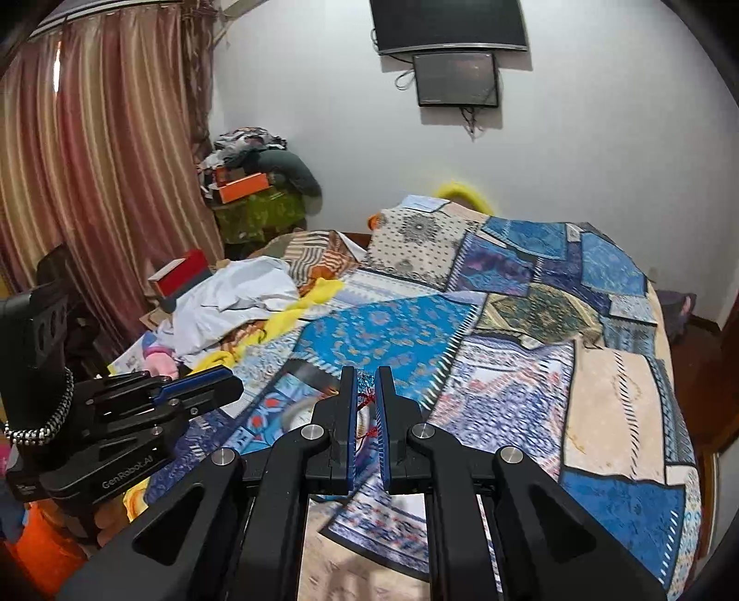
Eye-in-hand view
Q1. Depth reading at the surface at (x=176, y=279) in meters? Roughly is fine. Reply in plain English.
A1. The surface at (x=176, y=279) sits about 1.0 metres away.

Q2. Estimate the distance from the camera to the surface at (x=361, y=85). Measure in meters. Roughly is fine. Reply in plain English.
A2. Its depth is about 1.2 metres.

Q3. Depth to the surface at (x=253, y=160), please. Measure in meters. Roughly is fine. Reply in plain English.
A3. 1.4 metres from the camera.

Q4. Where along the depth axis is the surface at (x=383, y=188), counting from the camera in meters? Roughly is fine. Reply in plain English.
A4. That's 1.6 metres.

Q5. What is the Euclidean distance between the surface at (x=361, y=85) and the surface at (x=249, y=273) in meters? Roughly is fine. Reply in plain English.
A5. Around 1.2 metres.

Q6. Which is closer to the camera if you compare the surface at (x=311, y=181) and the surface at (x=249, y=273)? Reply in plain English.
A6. The surface at (x=249, y=273), I think.

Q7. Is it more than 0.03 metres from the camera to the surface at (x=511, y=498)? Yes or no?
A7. Yes

